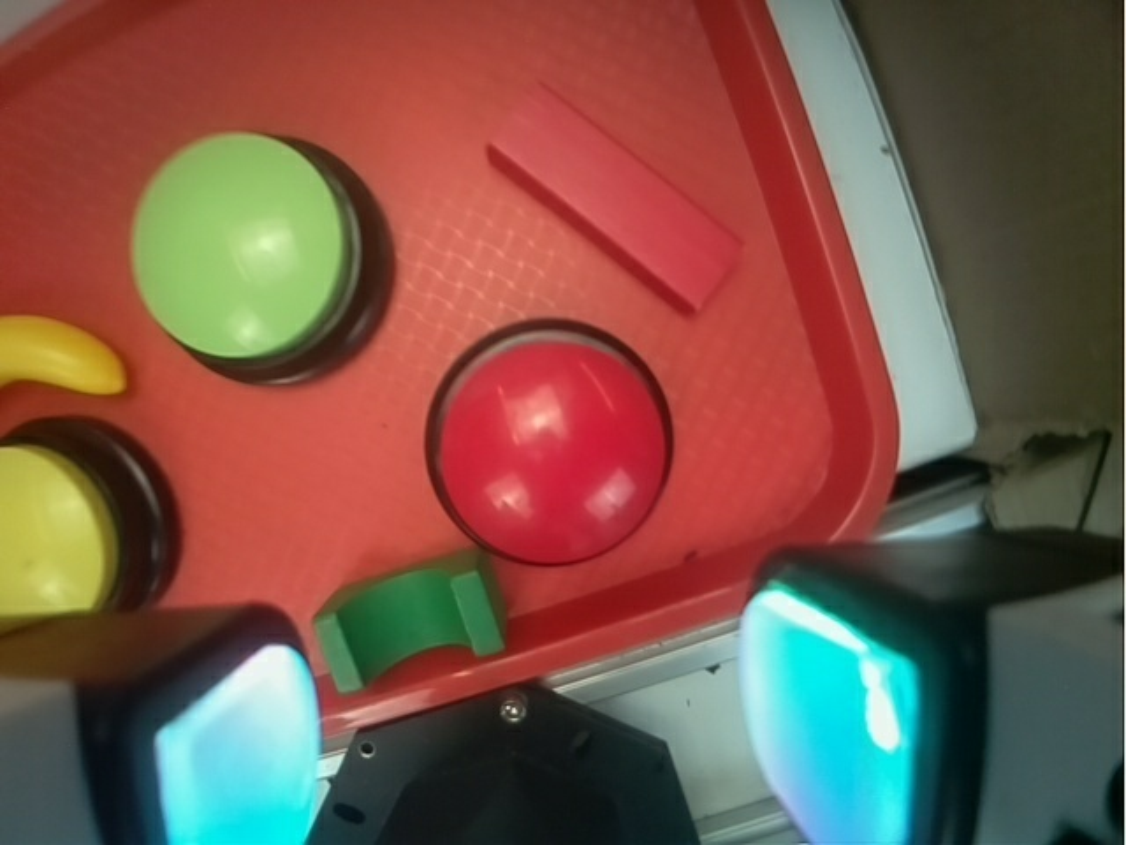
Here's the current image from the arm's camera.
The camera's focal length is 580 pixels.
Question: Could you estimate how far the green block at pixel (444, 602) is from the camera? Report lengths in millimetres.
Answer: 207 mm

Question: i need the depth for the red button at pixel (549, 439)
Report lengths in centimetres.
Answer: 17.7 cm

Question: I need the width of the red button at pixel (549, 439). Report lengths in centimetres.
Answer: 7.7 cm

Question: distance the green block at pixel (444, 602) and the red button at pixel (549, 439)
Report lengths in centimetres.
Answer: 7.6 cm

